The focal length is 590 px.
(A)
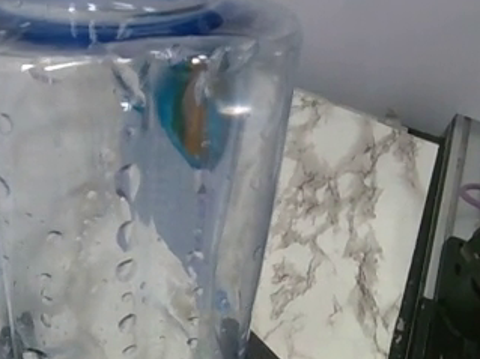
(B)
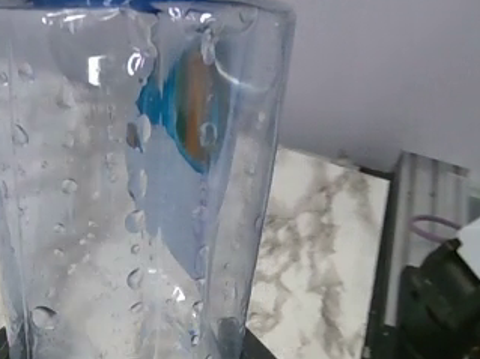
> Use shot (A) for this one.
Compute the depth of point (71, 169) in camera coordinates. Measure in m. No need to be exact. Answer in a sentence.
The depth of point (71, 169) is 0.08 m.
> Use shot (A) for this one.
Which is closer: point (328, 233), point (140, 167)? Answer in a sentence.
Of point (140, 167) and point (328, 233), the one nearer the lens is point (140, 167).
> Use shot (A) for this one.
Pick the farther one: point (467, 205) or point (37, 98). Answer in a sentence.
Of the two, point (467, 205) and point (37, 98), the farther is point (467, 205).
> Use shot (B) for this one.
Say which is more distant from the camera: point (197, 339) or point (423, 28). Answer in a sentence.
Ranking point (197, 339) and point (423, 28) by depth, the farther comes out as point (423, 28).
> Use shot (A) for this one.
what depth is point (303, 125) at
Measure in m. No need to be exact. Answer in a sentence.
The distance between the camera and point (303, 125) comes out to 0.77 m.
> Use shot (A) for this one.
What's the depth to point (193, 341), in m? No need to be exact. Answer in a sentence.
The camera sees point (193, 341) at a depth of 0.10 m.
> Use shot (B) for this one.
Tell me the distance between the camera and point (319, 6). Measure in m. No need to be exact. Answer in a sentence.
The depth of point (319, 6) is 0.76 m.
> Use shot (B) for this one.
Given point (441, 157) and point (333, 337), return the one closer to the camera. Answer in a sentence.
Measured from the camera, the closer of point (441, 157) and point (333, 337) is point (333, 337).
